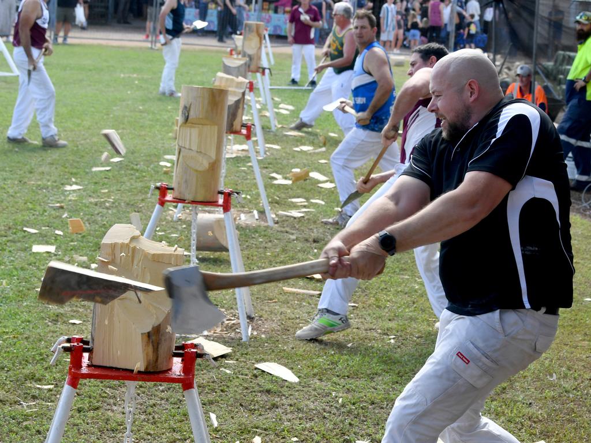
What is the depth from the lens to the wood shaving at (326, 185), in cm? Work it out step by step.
Edge pixels: (317, 185), (335, 185)
Real size across the view ≈ 24.9 cm
Apparent size = 335 - 317 = 18 px
Focal length ≈ 710 px
Depth = focal length · real size / apparent size = 710 · 24.9 / 18 = 982.2 cm
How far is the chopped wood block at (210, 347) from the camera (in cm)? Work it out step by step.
Edge pixels: (191, 340), (226, 355)
Real size across the view ≈ 25.4 cm
Apparent size = √((226 - 191)² + (355 - 340)²) = 38 px
Depth = focal length · real size / apparent size = 710 · 25.4 / 38 = 474.6 cm
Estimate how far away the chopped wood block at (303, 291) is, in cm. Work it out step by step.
Edge pixels: (282, 289), (320, 294)
Real size across the view ≈ 32.2 cm
Apparent size = √((320 - 282)² + (294 - 289)²) = 38 px
Depth = focal length · real size / apparent size = 710 · 32.2 / 38 = 601.6 cm
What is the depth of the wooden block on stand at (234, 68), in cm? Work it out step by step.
Edge pixels: (221, 67), (248, 67)
Real size across the view ≈ 32.8 cm
Apparent size = 248 - 221 = 27 px
Depth = focal length · real size / apparent size = 710 · 32.8 / 27 = 862.5 cm
